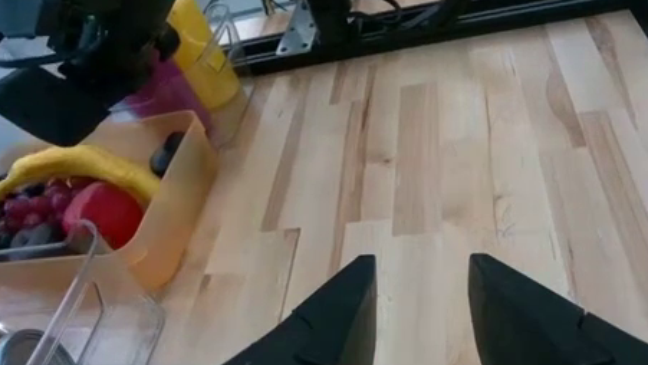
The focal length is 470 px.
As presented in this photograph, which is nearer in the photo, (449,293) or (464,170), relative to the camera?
(449,293)

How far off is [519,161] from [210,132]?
0.342 metres

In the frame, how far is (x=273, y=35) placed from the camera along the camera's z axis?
2.254 ft

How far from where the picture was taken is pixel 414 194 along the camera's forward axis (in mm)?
421

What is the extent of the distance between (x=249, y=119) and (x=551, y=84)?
355 millimetres

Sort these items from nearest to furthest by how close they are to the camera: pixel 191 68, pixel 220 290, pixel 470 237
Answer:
pixel 470 237 < pixel 220 290 < pixel 191 68

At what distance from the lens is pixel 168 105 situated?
533 mm

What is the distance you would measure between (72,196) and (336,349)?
1.710 feet

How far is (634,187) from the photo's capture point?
1.142 feet

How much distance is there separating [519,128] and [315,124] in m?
0.228

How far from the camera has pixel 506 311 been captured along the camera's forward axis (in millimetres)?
78

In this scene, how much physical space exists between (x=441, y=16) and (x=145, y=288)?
445 mm

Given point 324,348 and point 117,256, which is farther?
point 117,256

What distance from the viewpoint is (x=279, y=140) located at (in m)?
0.547

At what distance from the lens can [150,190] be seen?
0.498 m

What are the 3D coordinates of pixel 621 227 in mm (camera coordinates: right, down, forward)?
(226, 35, 328)

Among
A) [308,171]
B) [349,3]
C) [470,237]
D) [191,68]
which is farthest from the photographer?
[349,3]

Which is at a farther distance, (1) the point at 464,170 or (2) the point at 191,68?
(2) the point at 191,68

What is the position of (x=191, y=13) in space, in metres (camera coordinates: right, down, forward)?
(-0.150, -0.195, 0.561)

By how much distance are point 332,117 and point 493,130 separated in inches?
7.38

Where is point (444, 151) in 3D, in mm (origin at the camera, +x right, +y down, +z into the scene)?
(119, -30, 447)

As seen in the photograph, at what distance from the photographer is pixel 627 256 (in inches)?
12.28

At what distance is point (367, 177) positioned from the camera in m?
0.458
